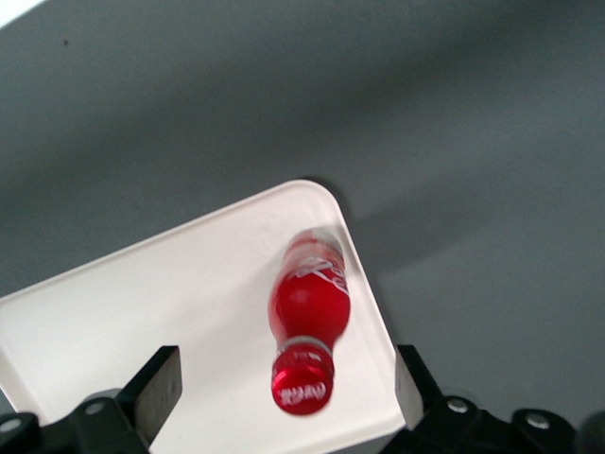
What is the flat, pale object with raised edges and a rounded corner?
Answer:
A white tray
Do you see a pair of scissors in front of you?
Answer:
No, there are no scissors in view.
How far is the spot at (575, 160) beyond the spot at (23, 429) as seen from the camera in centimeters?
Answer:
22.1
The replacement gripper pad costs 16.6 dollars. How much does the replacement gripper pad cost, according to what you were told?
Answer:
The replacement gripper pad costs 16.6 dollars.
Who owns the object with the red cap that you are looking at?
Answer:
I can't tell who owns it from the photo.
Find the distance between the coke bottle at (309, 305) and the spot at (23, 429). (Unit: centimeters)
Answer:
15.1
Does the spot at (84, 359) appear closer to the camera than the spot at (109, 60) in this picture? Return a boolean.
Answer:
False
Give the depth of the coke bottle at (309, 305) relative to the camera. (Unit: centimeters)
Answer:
22.2
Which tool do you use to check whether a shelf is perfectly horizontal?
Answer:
A spirit level
